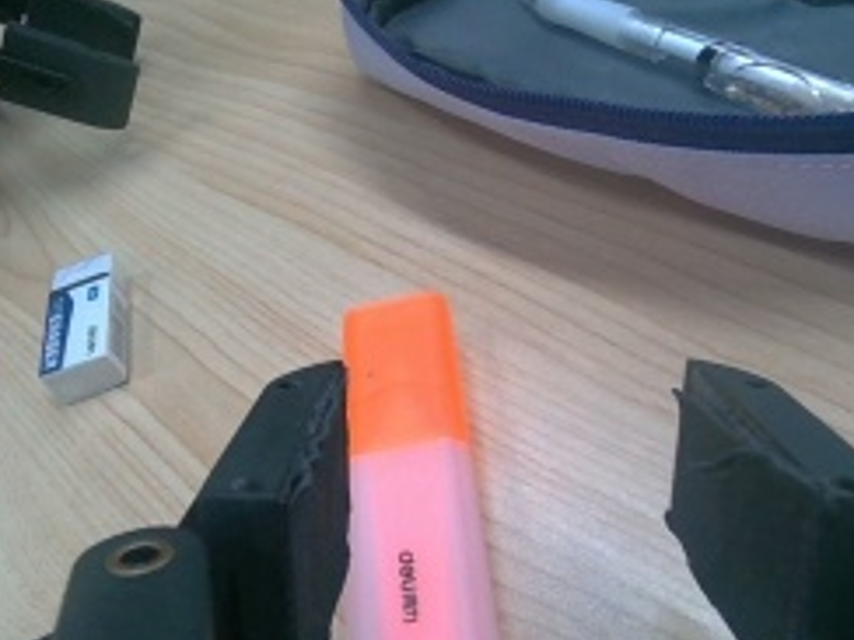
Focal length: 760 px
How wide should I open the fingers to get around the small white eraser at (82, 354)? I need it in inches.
~0.8 inches
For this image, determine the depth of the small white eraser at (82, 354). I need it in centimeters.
~18.5 centimeters
